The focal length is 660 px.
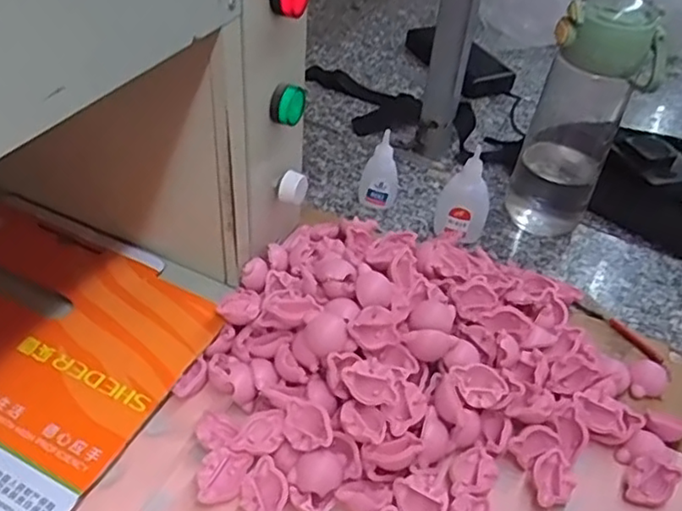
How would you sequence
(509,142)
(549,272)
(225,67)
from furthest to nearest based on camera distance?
(509,142), (549,272), (225,67)

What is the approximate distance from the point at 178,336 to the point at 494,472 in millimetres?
225

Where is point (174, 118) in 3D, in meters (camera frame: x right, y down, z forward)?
(-0.120, -0.099, 0.476)

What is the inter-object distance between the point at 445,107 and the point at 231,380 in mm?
362

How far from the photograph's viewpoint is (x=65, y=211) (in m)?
0.549

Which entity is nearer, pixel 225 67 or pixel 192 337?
pixel 225 67

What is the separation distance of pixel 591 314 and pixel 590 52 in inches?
7.95

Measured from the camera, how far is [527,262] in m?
0.571

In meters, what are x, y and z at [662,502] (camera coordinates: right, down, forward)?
(0.198, 0.152, 0.405)

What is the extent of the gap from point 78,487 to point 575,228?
0.461 m

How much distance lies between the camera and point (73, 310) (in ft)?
1.514

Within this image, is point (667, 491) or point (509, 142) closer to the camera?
point (667, 491)

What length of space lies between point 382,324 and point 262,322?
0.263 feet

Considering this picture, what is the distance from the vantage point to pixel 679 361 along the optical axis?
49.3cm

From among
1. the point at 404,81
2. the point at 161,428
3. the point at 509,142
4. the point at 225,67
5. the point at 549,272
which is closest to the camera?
the point at 225,67

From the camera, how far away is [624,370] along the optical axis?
470 millimetres

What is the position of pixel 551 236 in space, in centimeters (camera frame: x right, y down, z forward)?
(19.1, -1.7, 59.7)

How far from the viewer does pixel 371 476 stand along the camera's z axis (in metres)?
0.394

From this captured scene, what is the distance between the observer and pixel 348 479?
399 mm

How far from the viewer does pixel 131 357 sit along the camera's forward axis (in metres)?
0.435

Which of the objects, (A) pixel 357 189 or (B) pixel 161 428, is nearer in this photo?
(B) pixel 161 428

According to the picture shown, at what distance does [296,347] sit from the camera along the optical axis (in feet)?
1.409

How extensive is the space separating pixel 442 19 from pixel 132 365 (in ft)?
1.286
